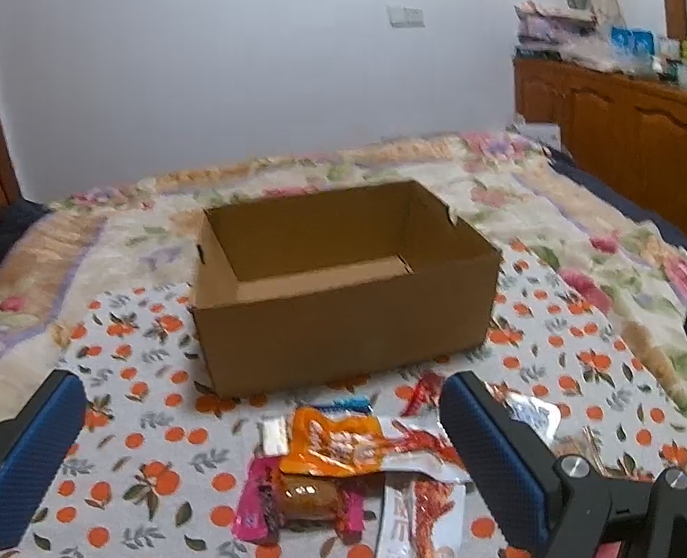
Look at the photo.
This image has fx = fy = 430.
Depth to the empty brown cardboard box at column 348, row 289, please. (Unit: millimeters) No need to be exact.
Answer: 383
What's the camera's distance to the pink-wrapped snack at column 303, row 500, in millimeters? No need to be exact.
Answer: 296
In this picture, how far from the camera is the orange-print cloth at column 157, row 486, in millimeters? No need to be exact.
Answer: 328
Which of pixel column 599, row 140 and pixel column 577, row 309 is the camera farther from?
Answer: pixel column 599, row 140
Pixel column 243, row 293: how much farther than the orange packet at column 334, row 445, in millimeters? No need to be exact.
Answer: 262
Looking at this photo, is pixel column 130, row 436 farther from the camera than pixel column 201, row 112? (yes/no)
Answer: no
Between pixel column 393, row 307 and pixel column 403, row 110, which is further from where the shot was taken?
Answer: pixel column 403, row 110
